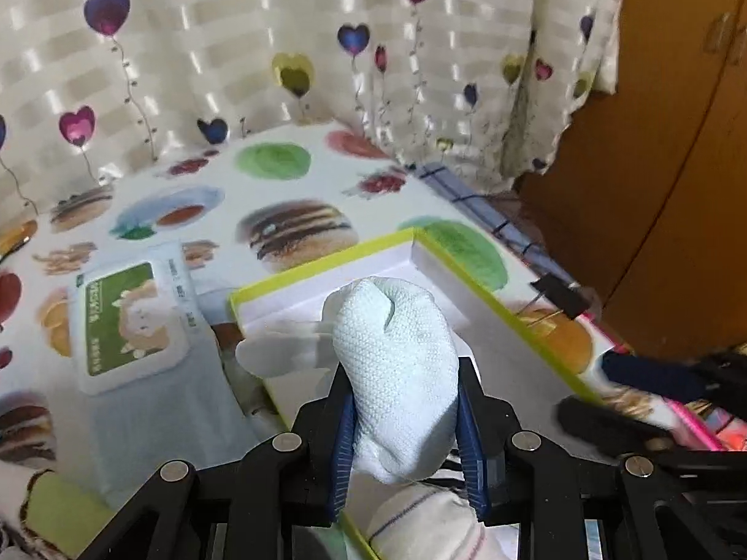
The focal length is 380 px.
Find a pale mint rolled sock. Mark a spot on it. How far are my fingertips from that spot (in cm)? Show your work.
Where the fingertips would meet: pixel (401, 370), depth ≈ 13.1 cm
Pale mint rolled sock: pixel (397, 365), depth ≈ 9.9 cm
Forward = object depth − fingertip depth = 9.9 − 13.1 = -3.2 cm
Right of the fingertips ≈ -0.1 cm
Down from the fingertips ≈ -1.0 cm
Straight-line distance = √(forward² + right² + down²) = √((-3.2)² + (-0.1)² + (-1.0)²) = 3.4 cm
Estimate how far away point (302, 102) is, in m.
0.523
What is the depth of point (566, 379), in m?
0.214
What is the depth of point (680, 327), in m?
0.780
